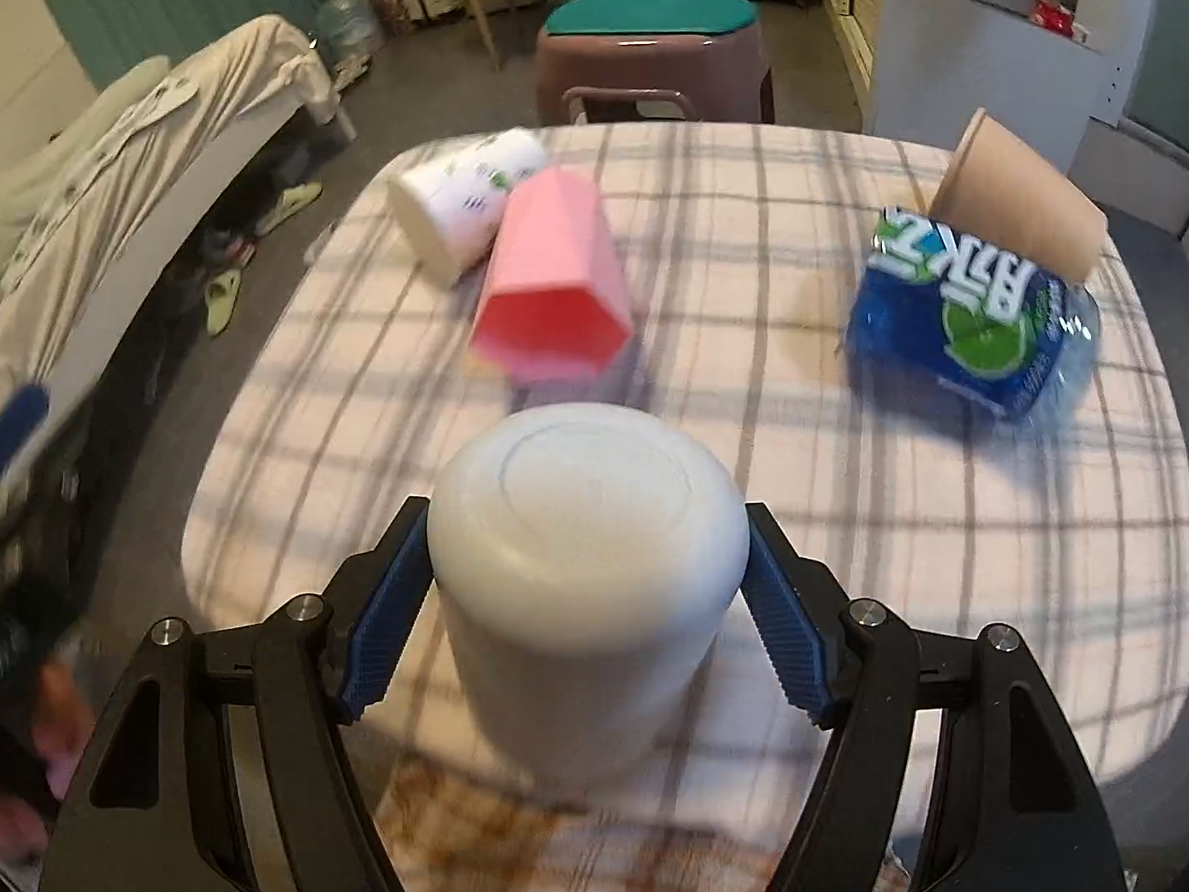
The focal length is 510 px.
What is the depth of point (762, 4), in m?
1.681
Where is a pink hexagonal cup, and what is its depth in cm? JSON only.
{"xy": [555, 281], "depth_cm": 18.9}
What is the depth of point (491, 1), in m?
1.848
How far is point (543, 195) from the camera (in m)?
0.234
